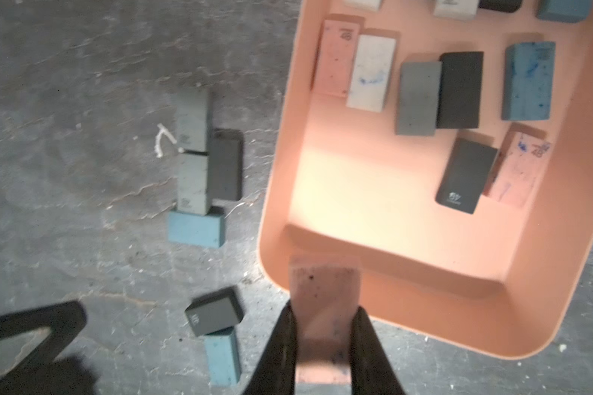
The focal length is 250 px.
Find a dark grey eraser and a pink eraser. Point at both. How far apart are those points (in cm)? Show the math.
Dark grey eraser: at (471, 161), depth ~ 17.2 cm
Pink eraser: at (340, 33), depth ~ 17.1 cm
Difference across the image ~ 12.0 cm
Depth difference = 17.2 - 17.1 = 0.1 cm
Distance = sqrt(difference across the image**2 + depth difference**2) = sqrt(12.0**2 + 0.1**2) = 12.0 cm
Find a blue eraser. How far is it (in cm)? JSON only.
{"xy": [528, 56], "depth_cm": 16.0}
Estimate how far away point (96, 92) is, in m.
0.211
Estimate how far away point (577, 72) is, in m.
0.168
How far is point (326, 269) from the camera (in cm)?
8.8
